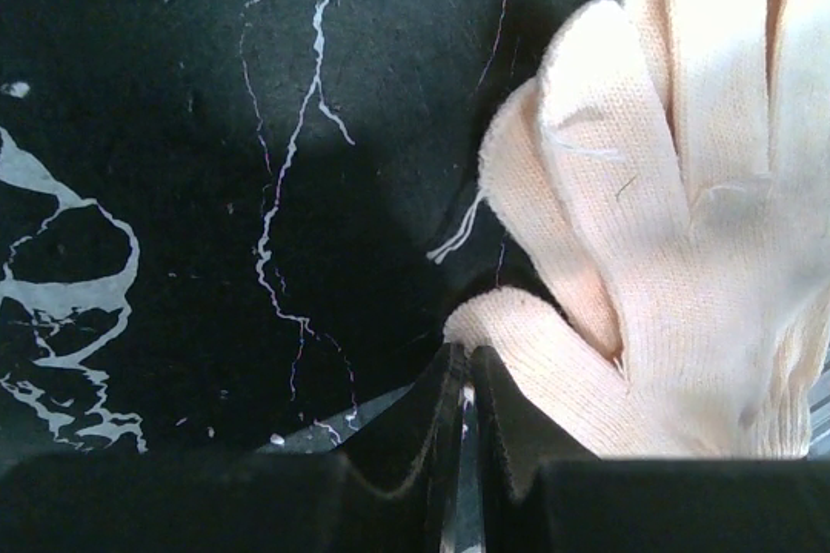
Estimate depth: the glove @ column 673, row 169. -> Roughly 14.1 centimetres.
left or right of the gripper, the glove @ column 673, row 169? -> Right.
